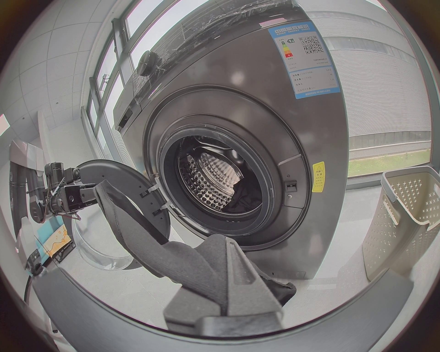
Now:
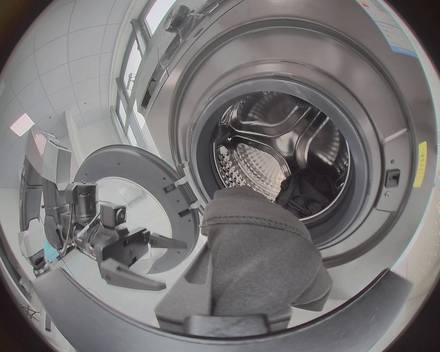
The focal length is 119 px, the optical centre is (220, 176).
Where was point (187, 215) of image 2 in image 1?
[159, 214]
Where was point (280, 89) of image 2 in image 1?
[209, 136]
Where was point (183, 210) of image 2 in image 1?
[156, 210]
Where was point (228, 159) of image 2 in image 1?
[193, 166]
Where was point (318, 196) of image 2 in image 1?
[259, 196]
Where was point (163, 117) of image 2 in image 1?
[138, 139]
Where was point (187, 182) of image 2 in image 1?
[158, 188]
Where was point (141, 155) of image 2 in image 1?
[121, 169]
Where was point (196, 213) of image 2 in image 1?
[166, 212]
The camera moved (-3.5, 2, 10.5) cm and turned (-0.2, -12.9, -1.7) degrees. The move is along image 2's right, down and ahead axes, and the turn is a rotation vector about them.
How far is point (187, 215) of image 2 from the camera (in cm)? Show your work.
In image 1: (159, 214)
Lens distortion: too large to triangulate
Estimated depth ≈ 30.0 cm
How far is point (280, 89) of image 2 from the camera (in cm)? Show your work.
In image 1: (209, 136)
Lens distortion: too large to triangulate
Estimated depth ≈ 10.2 cm
